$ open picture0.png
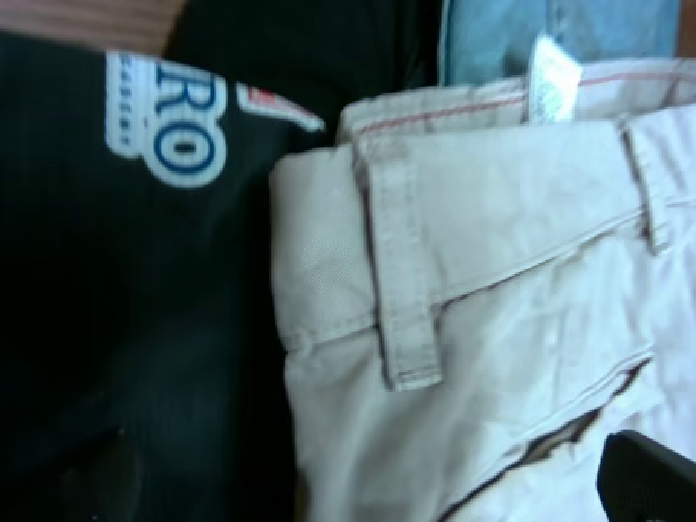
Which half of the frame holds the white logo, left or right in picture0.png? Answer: left
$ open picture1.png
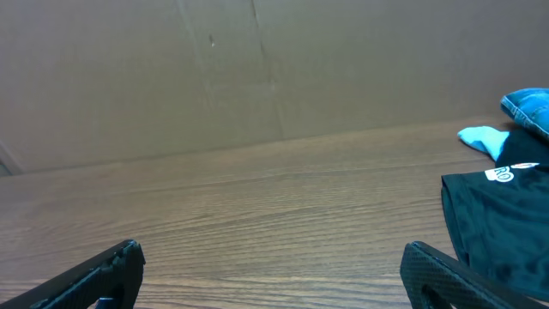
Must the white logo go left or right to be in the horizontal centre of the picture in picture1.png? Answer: left
